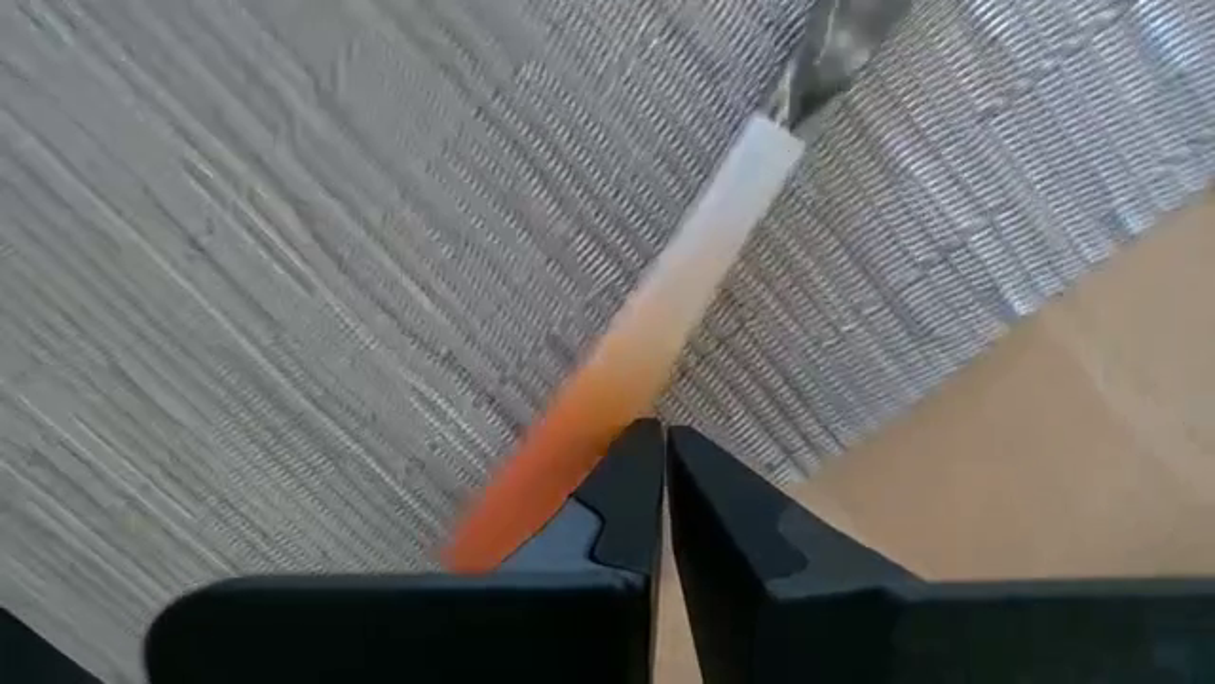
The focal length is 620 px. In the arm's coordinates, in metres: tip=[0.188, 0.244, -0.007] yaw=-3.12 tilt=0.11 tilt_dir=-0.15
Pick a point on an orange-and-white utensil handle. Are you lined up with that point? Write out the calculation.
Orange-and-white utensil handle: at (665, 306)
Spot straight below the gripper: (667, 414)
Offset right in the picture ≈ -0.001 m
Offset up in the picture ≈ 0.025 m
Picture right, in the arm's axes = (cos(yaw), sin(yaw)) = (cos(-3.12), sin(-3.12)) = (-1.000, -0.022)
Picture up, in the arm's axes = (-sin(yaw), cos(yaw)) = (0.022, -1.000)
Move = offset right × picture right + offset up × picture up = -0.001 × (-1.000, -0.022) + 0.025 × (0.022, -1.000) = (0.002, -0.025) m
Goal = tip + move = (0.188, 0.244) + (0.002, -0.025) = (0.190, 0.219) m
Length of the move = √(0.002² + (-0.025)²) = 0.025 m
Lined up (within 0.02 m)? 0.025 ≥ 0.02, so no
